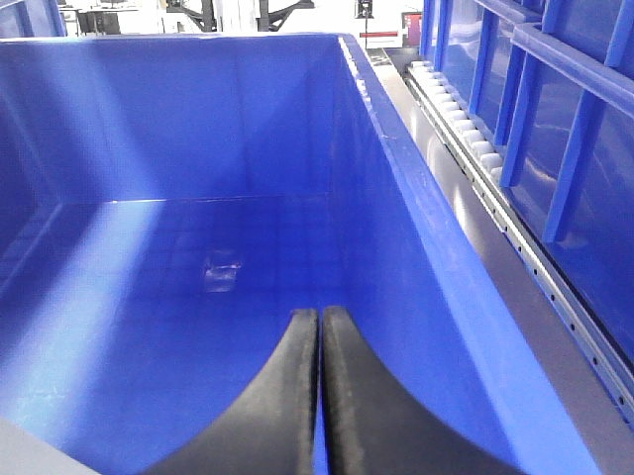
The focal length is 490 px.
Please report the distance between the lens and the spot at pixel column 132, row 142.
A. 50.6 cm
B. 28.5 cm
A.

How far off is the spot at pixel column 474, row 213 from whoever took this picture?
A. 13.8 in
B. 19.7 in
B.

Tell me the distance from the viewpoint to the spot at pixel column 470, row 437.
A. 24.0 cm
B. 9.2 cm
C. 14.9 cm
C.

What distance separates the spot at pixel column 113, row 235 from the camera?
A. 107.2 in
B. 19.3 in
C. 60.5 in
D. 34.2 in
B.

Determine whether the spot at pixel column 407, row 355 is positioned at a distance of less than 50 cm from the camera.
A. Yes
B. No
A.

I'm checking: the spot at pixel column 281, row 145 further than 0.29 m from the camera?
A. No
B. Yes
B.

